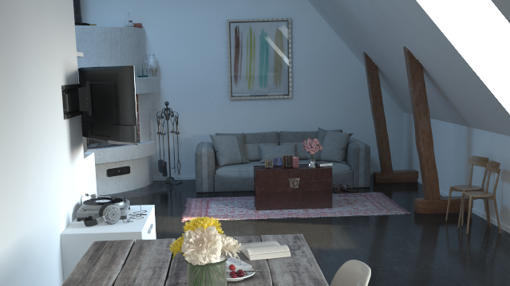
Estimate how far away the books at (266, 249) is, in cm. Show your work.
Edge pixels: (242, 252), (288, 247)
Physical span ≈ 23.0 cm
Apparent span = √((288 - 242)² + (252 - 247)²) = 46 px
Focal length ≈ 710 px
Distance from the camera = focal length × physical span / apparent span = 710 × 23.0 / 46 = 355.0 cm
